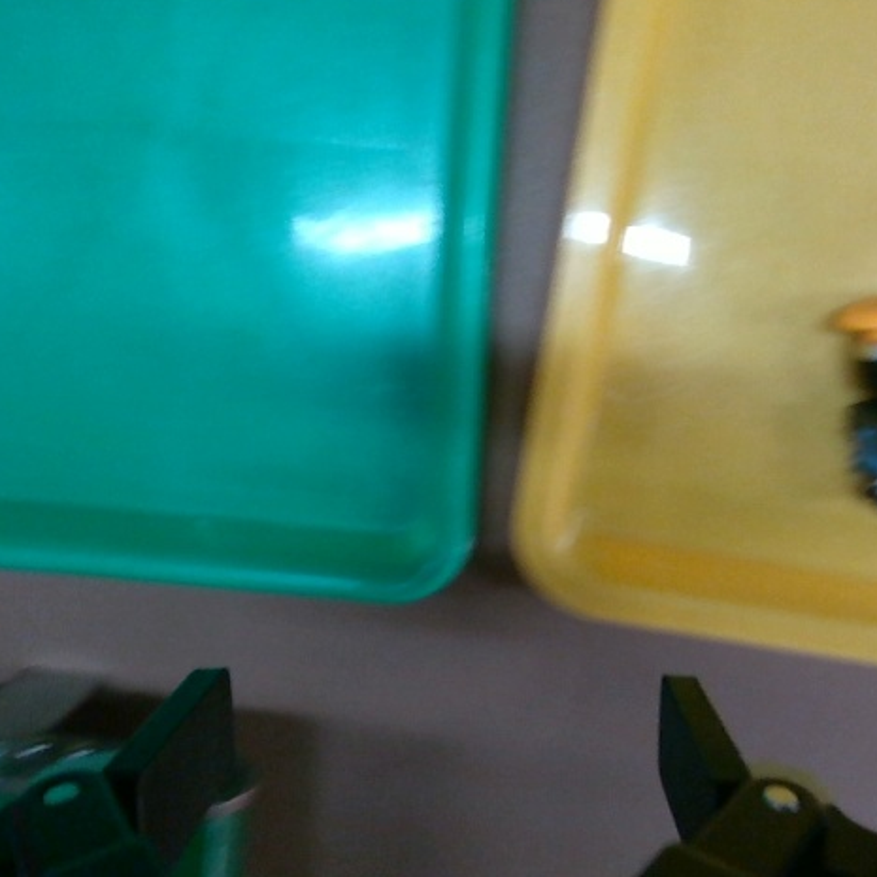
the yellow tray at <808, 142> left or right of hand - right
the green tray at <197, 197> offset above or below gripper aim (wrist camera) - 13.3 centimeters up
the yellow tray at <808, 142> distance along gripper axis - 11.9 centimeters
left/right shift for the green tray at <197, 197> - 10.3 centimeters to the left
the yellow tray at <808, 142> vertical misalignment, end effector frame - 15.1 centimeters up
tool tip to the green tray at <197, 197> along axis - 12.9 centimeters
